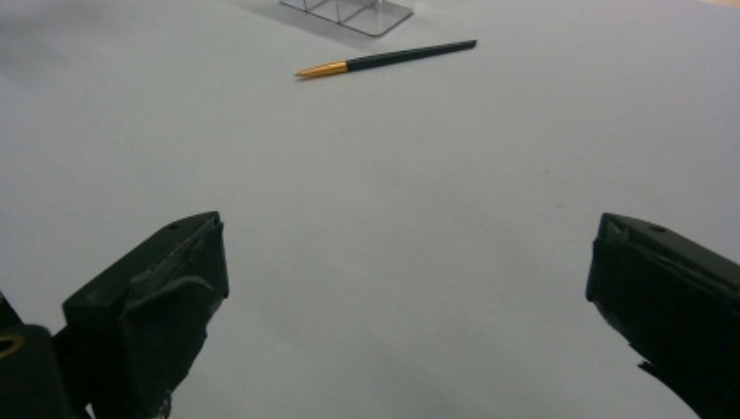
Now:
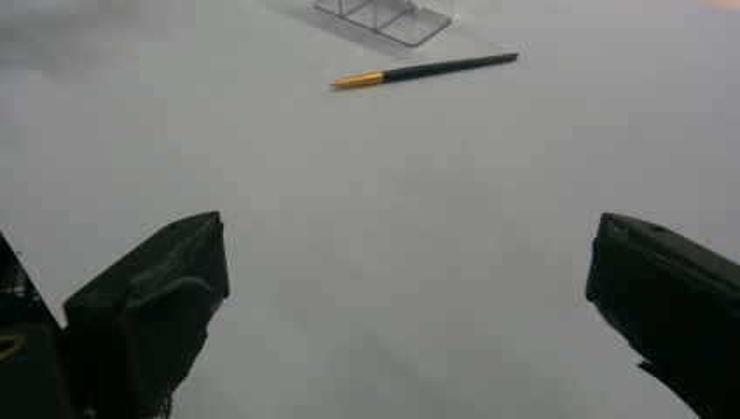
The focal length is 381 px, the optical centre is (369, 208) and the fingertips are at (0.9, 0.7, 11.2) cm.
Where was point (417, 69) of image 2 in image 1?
[379, 57]
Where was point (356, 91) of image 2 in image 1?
[321, 81]
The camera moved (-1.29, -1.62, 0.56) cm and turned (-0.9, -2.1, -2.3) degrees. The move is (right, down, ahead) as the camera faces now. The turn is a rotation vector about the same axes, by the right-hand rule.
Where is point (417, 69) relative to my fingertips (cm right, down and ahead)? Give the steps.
Match in image 1: (379, 57)
Lens distortion: small
Corrected for the turn = (379, 57) rotated by (0.9, 2.1, 2.3) degrees = (399, 51)
Parallax in x = 399 - 417 = -18 px
Pixels from centre = 399 - 369 = 30 px
Depth = (focal length * move right - pixels from centre * move ahead) / parallax = (381 * (-1.29) - 30 * 0.56) / (-18) = (-491.49 - 16.8) / (-18) = -508.29 / (-18) = 28.2 cm
Right of the camera = (x - centre x) * depth / focal length = (417 - 369) * 28.2 / 381 = 3.6 cm
Down from the camera = (y - centre y) * depth / focal length = (69 - 208) * 28.2 / 381 = -10.3 cm
Offset = (right, down, depth) - fingertips = (3.6, -10.3, 28.2) - (0.9, 0.7, 11.2) = (2.7, -11.0, 17.0) cm
Is that point where the fingertips would close? no
